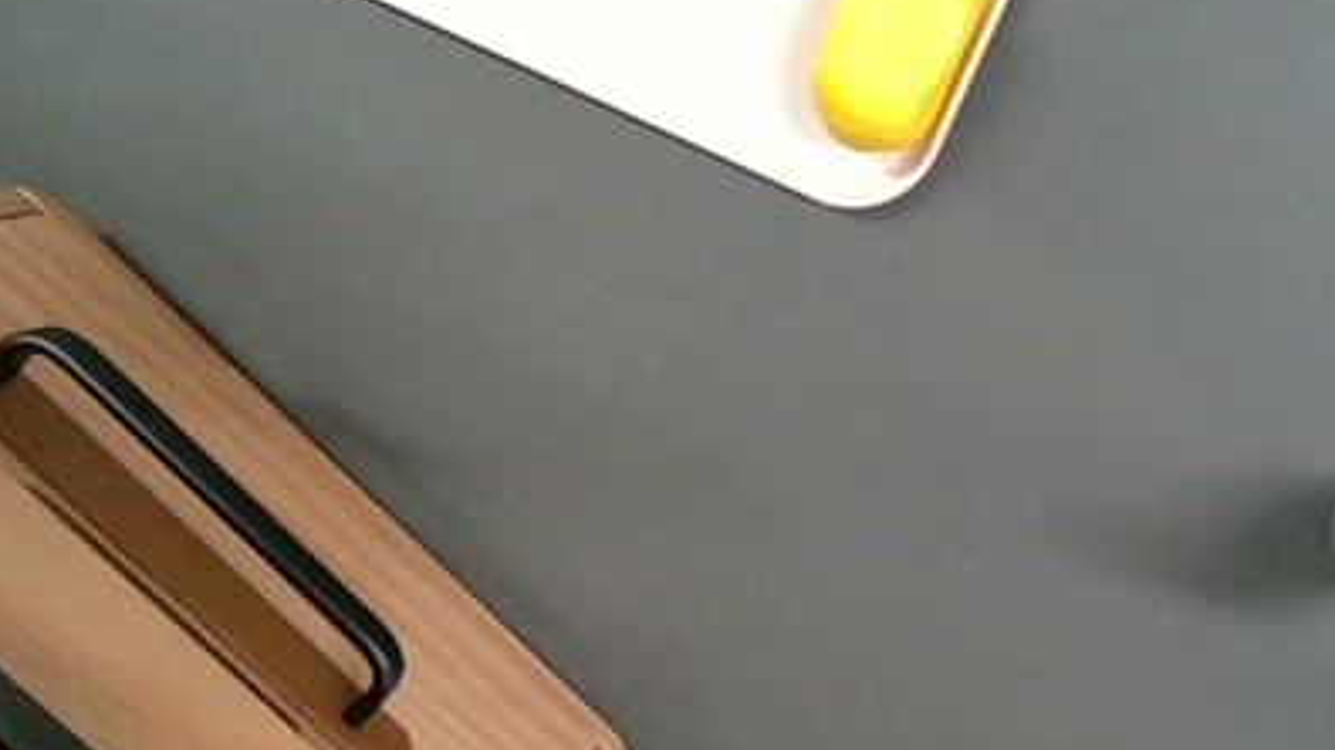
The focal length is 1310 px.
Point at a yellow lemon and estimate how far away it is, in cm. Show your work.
Location: (910, 1)
Edges: (832, 4), (964, 56)
Size in pixels = sqrt((964 - 832)^2 + (56 - 4)^2) = 142 px
Actual size: about 4.9 cm
Distance from the camera = focal length * actual size / size in pixels = 1310 * 4.9 / 142 = 45.2 cm
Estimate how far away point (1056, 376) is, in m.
0.523
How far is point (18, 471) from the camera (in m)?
0.399
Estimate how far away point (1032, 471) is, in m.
0.537
